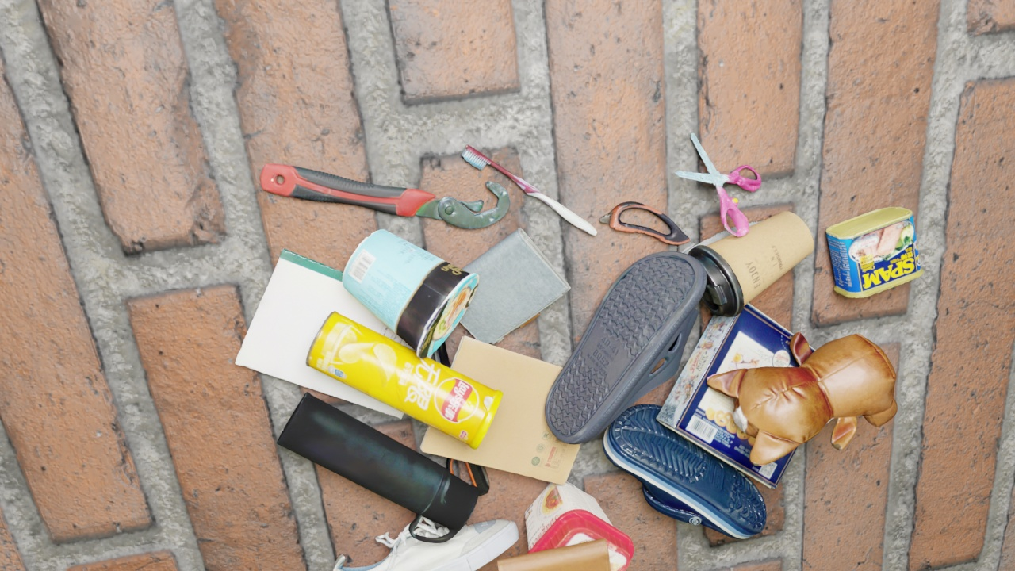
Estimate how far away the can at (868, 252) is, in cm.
90.0
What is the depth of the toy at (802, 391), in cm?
85.9
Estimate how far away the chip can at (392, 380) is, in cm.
81.3
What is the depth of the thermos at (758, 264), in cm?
85.1
